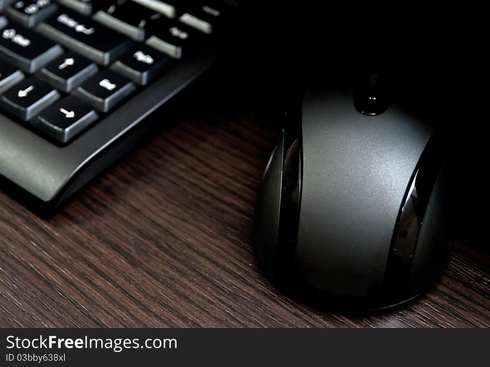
[request] Any idea how wide the computer mouse @ (356, 196) is (metres)?
[reply] About 0.07 meters.
[request] What's your best estimate of how long the arrow key @ (65, 119) is (metres)?
[reply] I'd put the arrow key @ (65, 119) at 0.02 meters.
[request] Estimate the distance between the camera and the arrow key @ (65, 119). Report lengths in metres.
[reply] The depth is 0.30 meters.
[request] nearer the camera? the computer mouse @ (356, 196) or the key cap @ (86, 37)
[reply] The computer mouse, I think.
